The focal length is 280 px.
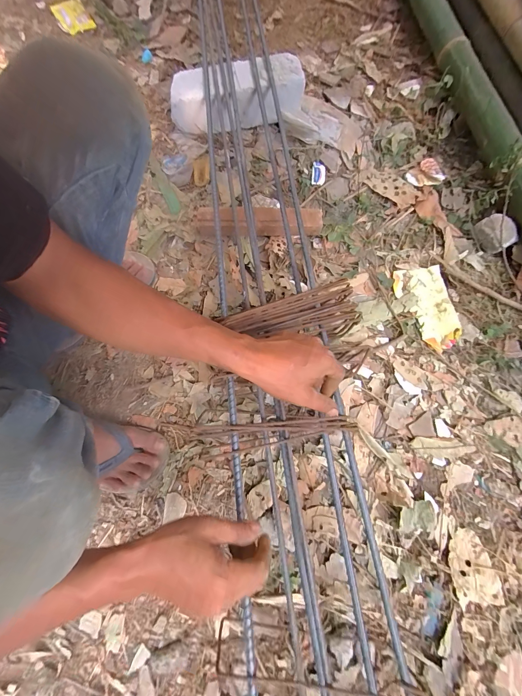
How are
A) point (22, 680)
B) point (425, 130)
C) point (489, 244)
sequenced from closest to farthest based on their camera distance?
point (22, 680) → point (489, 244) → point (425, 130)

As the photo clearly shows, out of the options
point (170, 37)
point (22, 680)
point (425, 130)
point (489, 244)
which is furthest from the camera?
point (170, 37)

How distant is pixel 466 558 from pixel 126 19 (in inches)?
63.94

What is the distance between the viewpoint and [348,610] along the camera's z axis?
0.487 metres

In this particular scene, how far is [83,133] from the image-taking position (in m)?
0.231

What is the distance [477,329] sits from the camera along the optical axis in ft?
1.944

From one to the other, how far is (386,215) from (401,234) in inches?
2.29

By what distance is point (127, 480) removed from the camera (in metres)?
0.481

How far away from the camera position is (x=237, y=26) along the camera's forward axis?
0.775m

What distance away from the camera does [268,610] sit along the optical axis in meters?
0.474

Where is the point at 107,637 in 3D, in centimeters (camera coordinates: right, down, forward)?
(-23.8, 43.6, 45.0)

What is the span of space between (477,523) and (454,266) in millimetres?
493

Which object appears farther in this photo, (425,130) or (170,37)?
(170,37)

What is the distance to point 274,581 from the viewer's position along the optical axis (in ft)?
1.586

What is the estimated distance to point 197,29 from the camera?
2.555 ft

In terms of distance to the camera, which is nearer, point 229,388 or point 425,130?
point 229,388

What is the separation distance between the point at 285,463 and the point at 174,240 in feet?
1.712

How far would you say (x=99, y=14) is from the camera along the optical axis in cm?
72.8

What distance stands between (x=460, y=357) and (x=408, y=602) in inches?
17.00

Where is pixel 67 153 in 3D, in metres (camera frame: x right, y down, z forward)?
(-0.186, -0.188, 0.238)

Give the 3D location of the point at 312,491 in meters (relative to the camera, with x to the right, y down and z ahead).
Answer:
(0.086, 0.246, 0.521)

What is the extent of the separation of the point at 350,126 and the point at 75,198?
745 mm

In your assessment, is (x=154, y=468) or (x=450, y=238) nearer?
(x=154, y=468)
